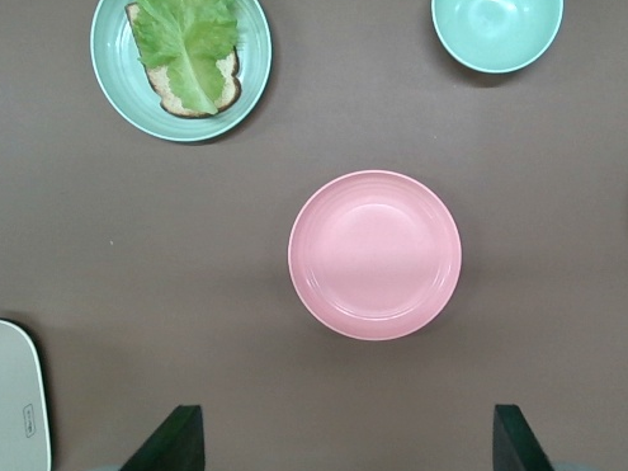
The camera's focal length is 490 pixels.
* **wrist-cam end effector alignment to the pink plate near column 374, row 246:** 3 mm to the right and 6 mm up
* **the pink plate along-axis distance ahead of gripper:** 419 mm
